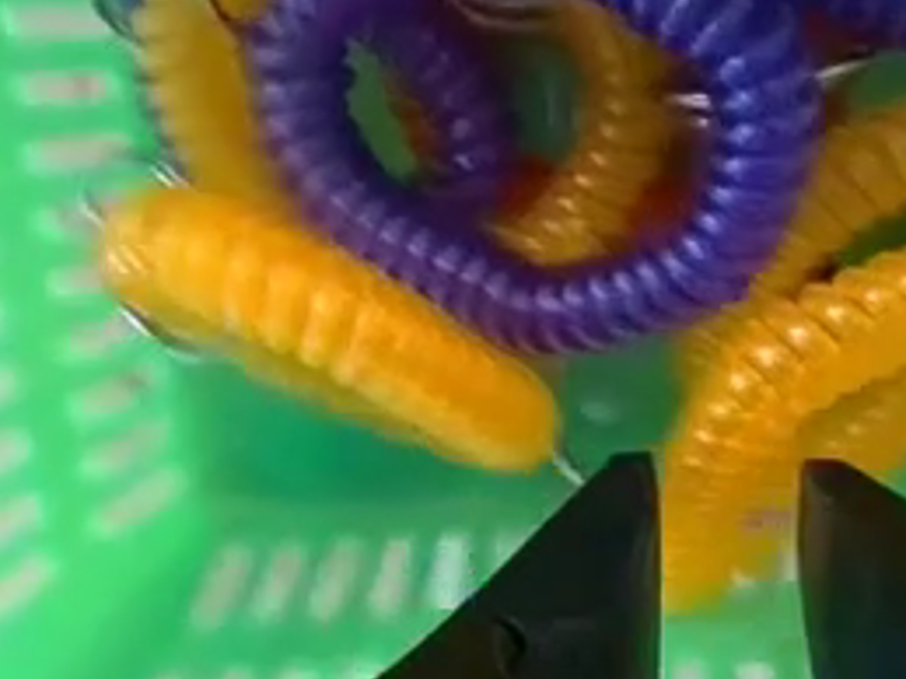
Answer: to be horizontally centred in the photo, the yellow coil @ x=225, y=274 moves right.
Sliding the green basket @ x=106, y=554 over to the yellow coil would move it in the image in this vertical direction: up.
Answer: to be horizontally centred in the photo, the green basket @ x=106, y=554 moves right.
